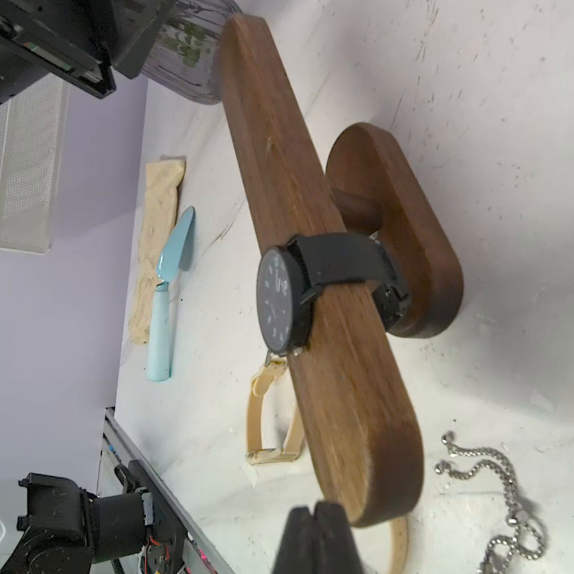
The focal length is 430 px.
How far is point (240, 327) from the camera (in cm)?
38.5
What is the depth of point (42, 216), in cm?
60.3
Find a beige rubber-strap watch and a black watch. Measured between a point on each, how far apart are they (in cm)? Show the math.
Beige rubber-strap watch: pixel (262, 454), depth: about 28.5 cm
Black watch: pixel (304, 265), depth: about 15.7 cm
Gap across the image: about 11.6 cm
Depth gap = 28.5 - 15.7 = 12.8 cm
Straight-line distance = sqrt(gap across the image^2 + depth gap^2) = sqrt(11.6^2 + 12.8^2) = 17.3 cm
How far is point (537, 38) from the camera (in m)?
0.188
